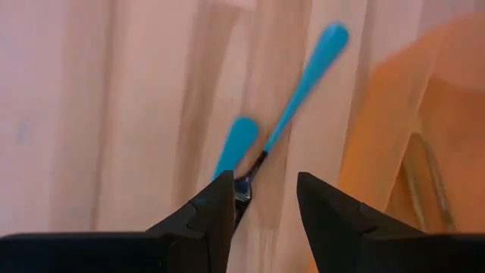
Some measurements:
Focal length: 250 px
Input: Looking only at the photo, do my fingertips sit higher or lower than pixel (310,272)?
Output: higher
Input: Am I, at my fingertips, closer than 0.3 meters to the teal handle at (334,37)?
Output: yes
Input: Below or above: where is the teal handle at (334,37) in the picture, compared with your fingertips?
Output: above
